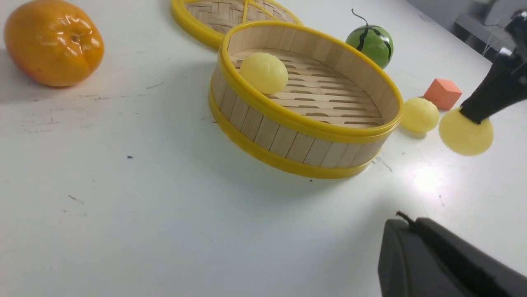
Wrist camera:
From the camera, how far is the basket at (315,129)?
34.6 cm, roughly.

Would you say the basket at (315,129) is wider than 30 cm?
nope

